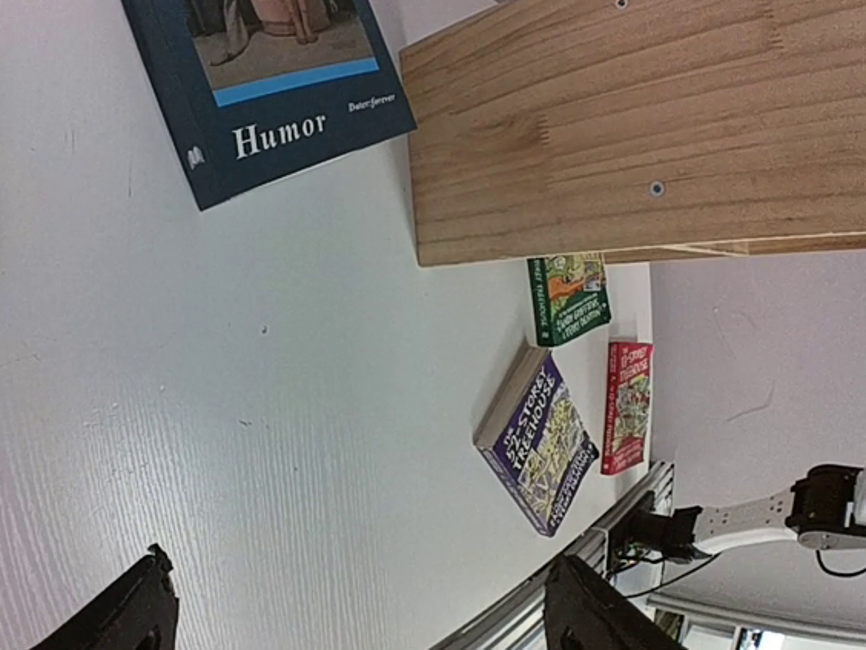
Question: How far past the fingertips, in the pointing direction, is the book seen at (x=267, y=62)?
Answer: 27.5 centimeters

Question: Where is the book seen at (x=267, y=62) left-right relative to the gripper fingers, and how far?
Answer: Left by 6.1 centimeters

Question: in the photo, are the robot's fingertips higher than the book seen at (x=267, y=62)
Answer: No

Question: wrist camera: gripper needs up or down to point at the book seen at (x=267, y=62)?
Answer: Up

